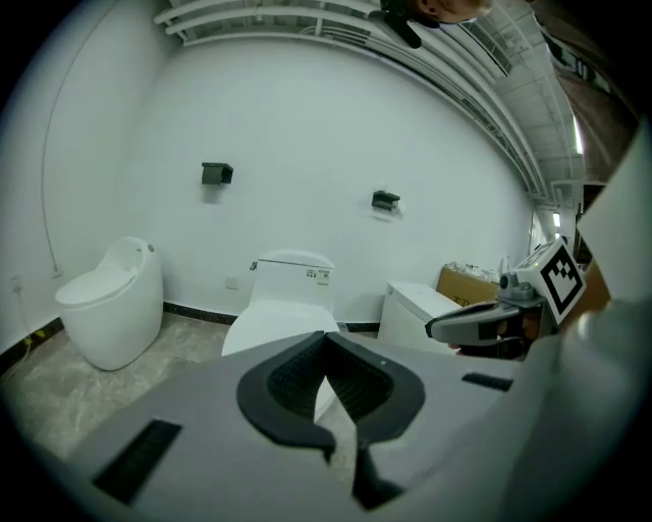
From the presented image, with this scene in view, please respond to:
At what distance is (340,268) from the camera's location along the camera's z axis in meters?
1.08

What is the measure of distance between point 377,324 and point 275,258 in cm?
104.0

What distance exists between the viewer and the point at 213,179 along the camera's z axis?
0.74 meters

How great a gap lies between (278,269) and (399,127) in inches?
56.14

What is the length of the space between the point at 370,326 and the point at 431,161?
155.0cm

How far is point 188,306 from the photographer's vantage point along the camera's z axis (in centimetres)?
91.8

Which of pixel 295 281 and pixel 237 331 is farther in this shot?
pixel 295 281

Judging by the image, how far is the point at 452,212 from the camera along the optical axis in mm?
1195

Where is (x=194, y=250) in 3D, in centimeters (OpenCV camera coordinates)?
(-89.4, -5.0, 87.3)

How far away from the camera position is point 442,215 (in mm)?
1176

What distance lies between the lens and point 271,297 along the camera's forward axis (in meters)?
0.67

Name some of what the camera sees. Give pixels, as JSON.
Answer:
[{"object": "rounded white toilet", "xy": [107, 306]}]

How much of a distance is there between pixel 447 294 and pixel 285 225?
4.888 feet

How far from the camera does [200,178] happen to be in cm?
79.7

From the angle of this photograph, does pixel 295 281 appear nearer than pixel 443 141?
Yes

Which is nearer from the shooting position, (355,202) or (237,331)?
(237,331)

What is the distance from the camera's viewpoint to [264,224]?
939mm

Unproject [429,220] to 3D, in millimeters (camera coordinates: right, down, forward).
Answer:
(906, -318, 1155)
